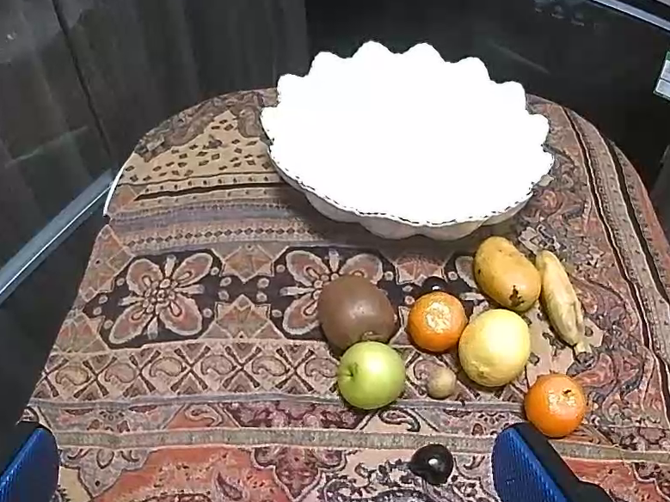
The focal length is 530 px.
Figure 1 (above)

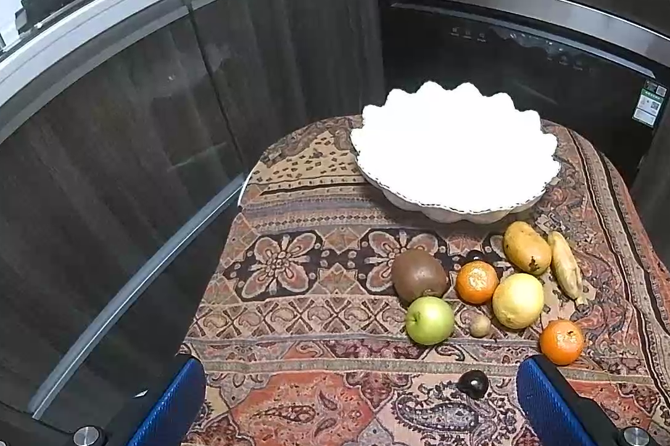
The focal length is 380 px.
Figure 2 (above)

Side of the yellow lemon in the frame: right.
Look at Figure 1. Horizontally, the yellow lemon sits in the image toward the right.
